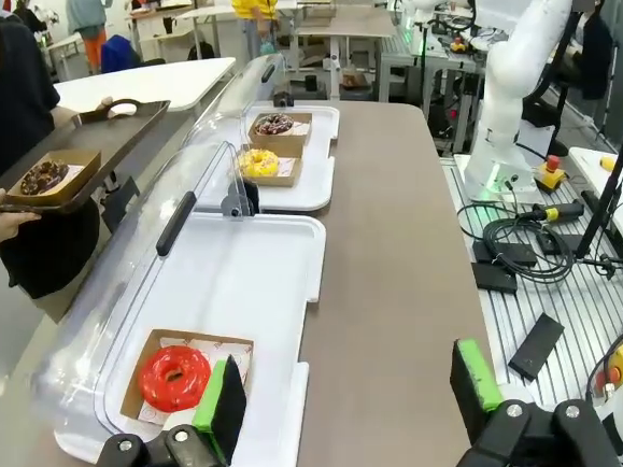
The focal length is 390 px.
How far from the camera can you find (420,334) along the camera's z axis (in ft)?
1.675

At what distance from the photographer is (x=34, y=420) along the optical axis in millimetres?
1146

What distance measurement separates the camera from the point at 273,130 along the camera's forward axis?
89.5 centimetres

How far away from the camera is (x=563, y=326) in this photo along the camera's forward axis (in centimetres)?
64.5

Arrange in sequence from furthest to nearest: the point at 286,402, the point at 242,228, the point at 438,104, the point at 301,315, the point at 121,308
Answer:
the point at 438,104 > the point at 242,228 > the point at 301,315 > the point at 286,402 > the point at 121,308

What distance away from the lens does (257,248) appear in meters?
0.633

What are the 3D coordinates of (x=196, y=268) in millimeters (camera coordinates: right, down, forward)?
(-184, 55, 604)

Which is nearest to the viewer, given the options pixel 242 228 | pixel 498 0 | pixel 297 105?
pixel 242 228

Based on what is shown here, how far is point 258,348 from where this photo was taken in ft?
1.610

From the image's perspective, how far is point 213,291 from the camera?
56.8 centimetres

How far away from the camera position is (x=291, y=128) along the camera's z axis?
93.7 centimetres

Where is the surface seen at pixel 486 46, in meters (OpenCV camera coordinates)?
(1.067, -1.146, 2.036)

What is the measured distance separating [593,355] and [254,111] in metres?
1.013

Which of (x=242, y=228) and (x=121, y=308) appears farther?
(x=242, y=228)

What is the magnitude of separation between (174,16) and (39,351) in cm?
301.5

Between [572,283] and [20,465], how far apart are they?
6.174 feet

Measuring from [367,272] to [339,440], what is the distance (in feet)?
0.883

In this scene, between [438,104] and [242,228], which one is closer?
[242,228]

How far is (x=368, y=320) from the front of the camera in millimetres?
531

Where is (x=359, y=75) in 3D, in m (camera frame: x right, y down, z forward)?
(0.359, -1.173, 2.735)

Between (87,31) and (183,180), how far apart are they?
11.897ft

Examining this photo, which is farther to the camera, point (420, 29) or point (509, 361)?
point (420, 29)

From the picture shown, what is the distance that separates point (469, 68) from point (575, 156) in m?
1.268
